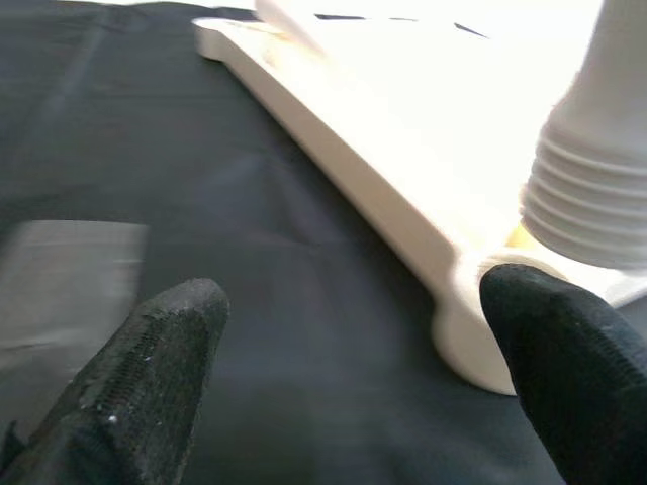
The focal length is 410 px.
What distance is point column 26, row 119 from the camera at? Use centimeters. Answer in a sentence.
From where the picture was taken, point column 26, row 119 is about 29.7 centimeters away.
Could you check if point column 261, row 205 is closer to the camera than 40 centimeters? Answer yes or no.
Yes.
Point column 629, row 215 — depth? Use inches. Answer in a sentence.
Point column 629, row 215 appears at a camera distance of 3.6 inches.
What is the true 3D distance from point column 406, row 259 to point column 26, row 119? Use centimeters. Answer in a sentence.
A straight line from point column 406, row 259 to point column 26, row 119 would be 29.6 centimeters long.
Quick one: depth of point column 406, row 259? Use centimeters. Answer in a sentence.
The z-distance from the camera to point column 406, row 259 is 21.1 centimeters.
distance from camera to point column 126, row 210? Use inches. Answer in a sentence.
The distance from the camera to point column 126, row 210 is 9.0 inches.
